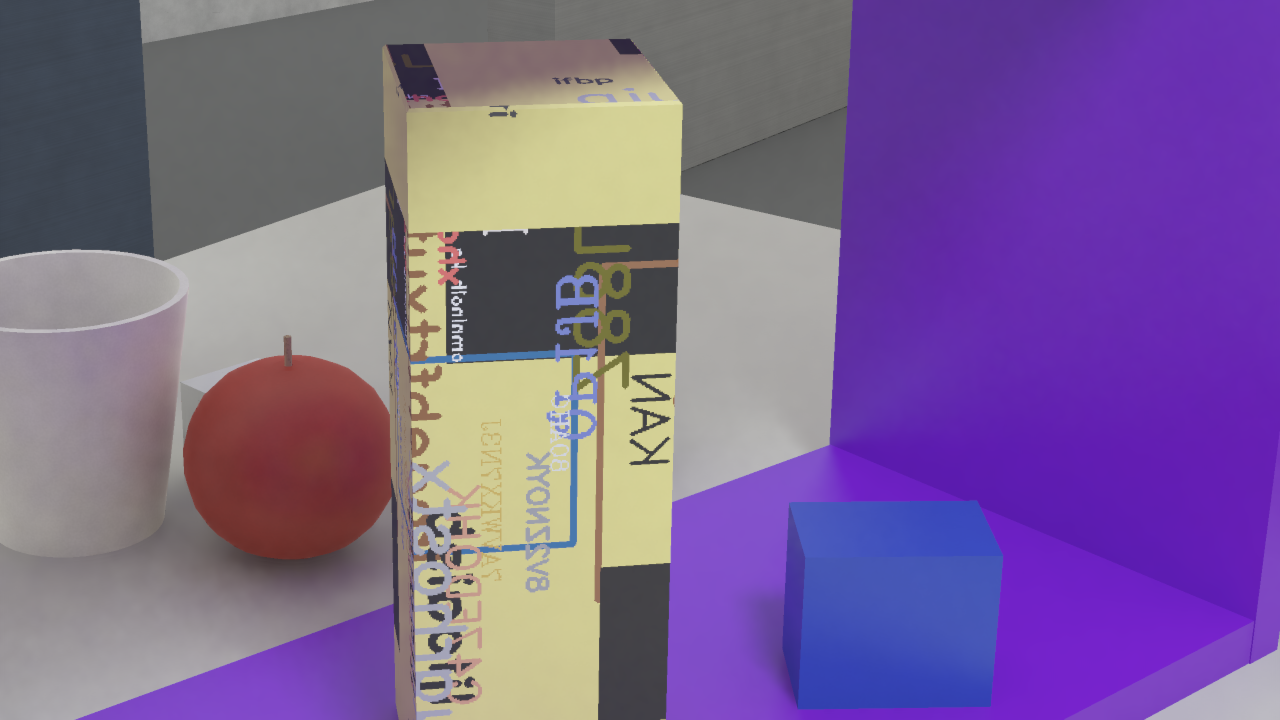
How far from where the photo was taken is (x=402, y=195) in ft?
1.853

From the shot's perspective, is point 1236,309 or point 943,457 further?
point 943,457

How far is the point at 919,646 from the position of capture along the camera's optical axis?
2.191 ft

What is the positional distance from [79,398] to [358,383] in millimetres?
90

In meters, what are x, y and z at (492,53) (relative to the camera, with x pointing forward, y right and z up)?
(0.595, -0.037, 0.077)

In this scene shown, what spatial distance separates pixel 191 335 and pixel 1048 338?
0.390m

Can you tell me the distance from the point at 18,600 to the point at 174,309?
10.6 centimetres

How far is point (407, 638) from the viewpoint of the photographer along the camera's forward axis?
61.6cm

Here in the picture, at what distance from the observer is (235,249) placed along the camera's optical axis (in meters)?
1.094

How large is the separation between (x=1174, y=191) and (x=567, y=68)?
225mm

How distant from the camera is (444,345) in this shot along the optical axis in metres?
0.565

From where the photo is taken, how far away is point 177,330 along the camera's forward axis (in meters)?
0.783

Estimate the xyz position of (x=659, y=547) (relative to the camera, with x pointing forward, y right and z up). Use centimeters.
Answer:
(59.6, 0.5, -4.7)

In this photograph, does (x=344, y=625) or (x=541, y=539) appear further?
(x=344, y=625)

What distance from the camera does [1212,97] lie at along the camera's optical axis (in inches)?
27.45

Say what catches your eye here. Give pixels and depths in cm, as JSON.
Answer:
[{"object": "cup", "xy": [87, 398], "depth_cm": 76.2}, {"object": "box", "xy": [531, 377], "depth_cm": 57.3}]

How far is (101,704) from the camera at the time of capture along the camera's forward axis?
697mm

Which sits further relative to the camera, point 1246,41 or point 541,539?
point 1246,41
